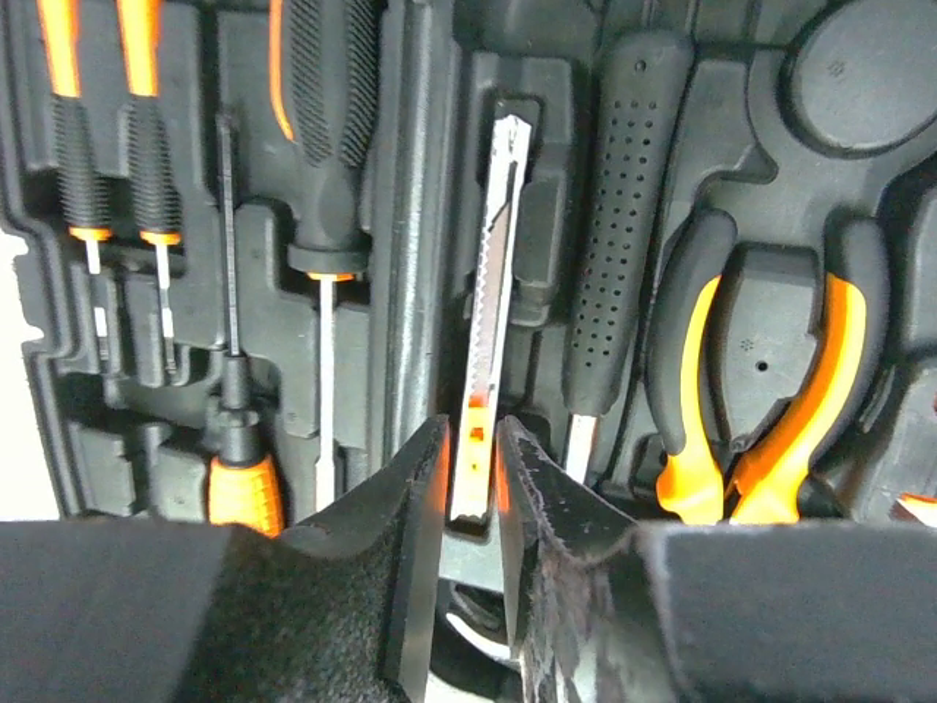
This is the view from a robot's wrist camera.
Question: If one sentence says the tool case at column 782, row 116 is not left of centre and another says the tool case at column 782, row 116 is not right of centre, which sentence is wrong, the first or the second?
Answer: the second

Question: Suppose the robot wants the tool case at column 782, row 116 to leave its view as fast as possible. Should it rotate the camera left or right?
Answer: left

